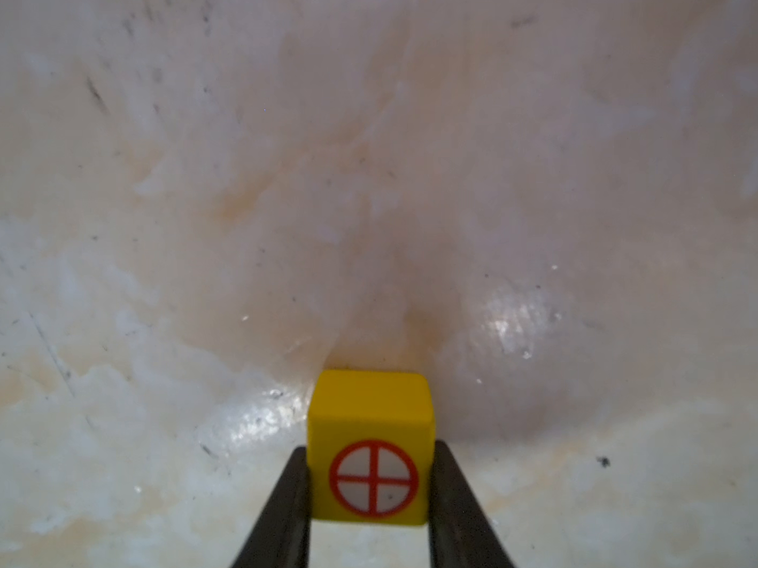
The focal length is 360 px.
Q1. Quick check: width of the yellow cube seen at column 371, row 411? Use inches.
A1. approximately 1.1 inches

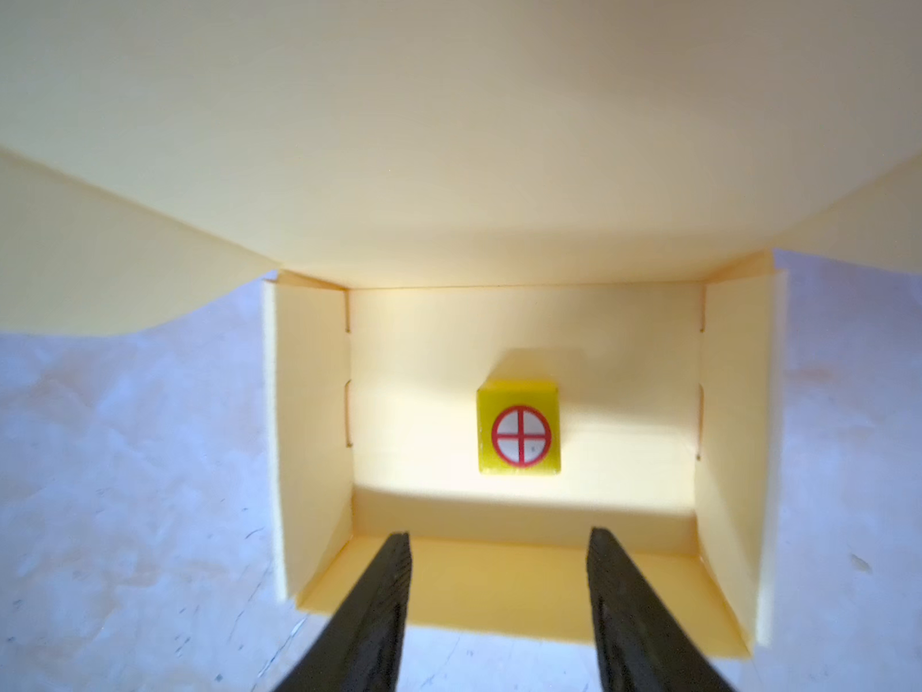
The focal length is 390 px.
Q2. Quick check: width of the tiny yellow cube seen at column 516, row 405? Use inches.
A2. approximately 1.1 inches

